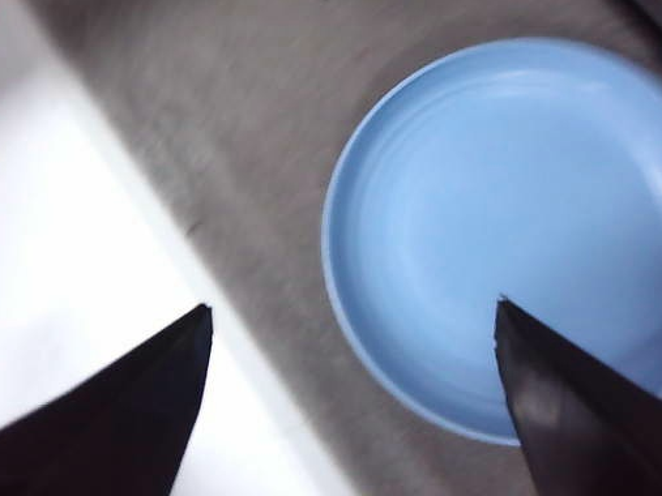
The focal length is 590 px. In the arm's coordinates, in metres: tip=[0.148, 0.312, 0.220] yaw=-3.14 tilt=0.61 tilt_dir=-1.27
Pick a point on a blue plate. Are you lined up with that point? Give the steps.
Blue plate: pixel (530, 236)
Spot straight below the gripper: (424, 314)
Error right in the picture ≈ 0.057 m
Error up in the picture ≈ 0.041 m
Picture right, in the arm's axes = (cos(yaw), sin(yaw)) = (cos(-3.14), sin(-3.14)) = (-1.000, -0.002)
Picture up, in the arm's axes = (-sin(yaw), cos(yaw)) = (0.002, -1.000)
Move = error right · picture right + error up · picture up = 0.057 · (-1.000, -0.002) + 0.041 · (0.002, -1.000) = (-0.057, -0.041) m
Target = tip + move = (0.148, 0.312) + (-0.057, -0.041) = (0.091, 0.271) m
Distance to move = √((-0.057)² + (-0.041)²) = 0.070 m
Lined up (within 0.02 m)? 0.070 ≥ 0.02, so no
